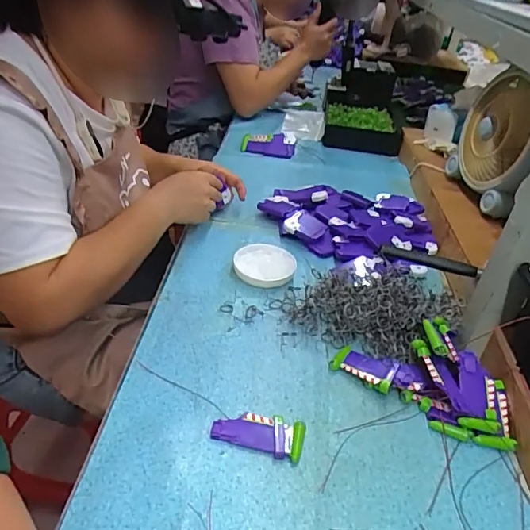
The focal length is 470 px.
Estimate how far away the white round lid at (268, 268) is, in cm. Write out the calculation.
Edge pixels: (232, 265), (296, 265)
Actual span ≈ 9.6 cm
Apparent span = 296 - 232 = 64 px
Depth = focal length * actual span / apparent span = 470 * 9.6 / 64 = 70.5 cm
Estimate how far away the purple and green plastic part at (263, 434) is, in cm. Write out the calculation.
Edge pixels: (213, 422), (302, 446)
Actual span ≈ 9.3 cm
Apparent span = sqrt((302 - 213)^2 + (446 - 422)^2) = 92 px
Depth = focal length * actual span / apparent span = 470 * 9.3 / 92 = 47.5 cm
